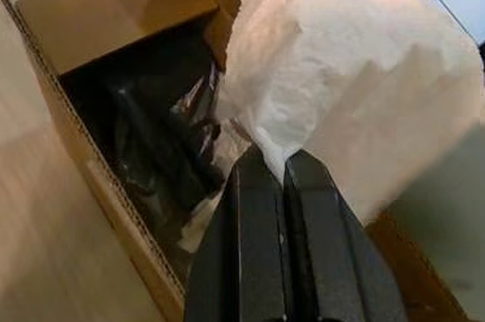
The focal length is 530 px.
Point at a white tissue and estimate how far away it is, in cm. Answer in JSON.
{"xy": [353, 73], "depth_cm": 10.8}
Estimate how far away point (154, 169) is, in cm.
56.8
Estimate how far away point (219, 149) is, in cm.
55.9
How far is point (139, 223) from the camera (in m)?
0.355
